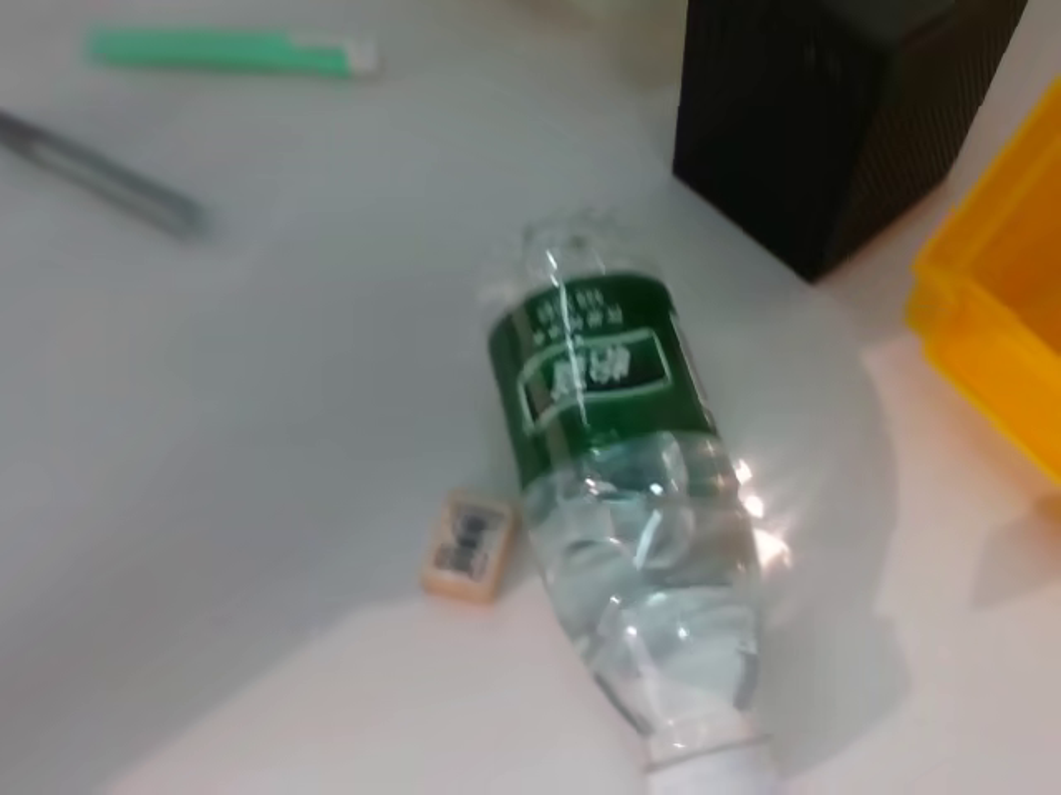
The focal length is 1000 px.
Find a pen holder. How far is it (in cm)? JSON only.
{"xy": [846, 116], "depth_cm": 28.6}
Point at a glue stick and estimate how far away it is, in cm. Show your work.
Position in the image: (224, 53)
Endpoints: (89, 41), (378, 58)
Span in the image = sqrt((378 - 89)^2 + (58 - 41)^2) = 289 px
Physical span: about 12.7 cm
Depth = focal length * physical span / span in the image = 1000 * 12.7 / 289 = 43.9 cm
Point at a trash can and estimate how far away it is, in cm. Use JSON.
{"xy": [995, 315], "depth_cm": 27.2}
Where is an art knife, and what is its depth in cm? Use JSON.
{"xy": [100, 166], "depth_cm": 39.5}
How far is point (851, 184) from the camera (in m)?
0.305
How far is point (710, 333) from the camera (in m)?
0.346
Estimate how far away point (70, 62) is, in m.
0.433
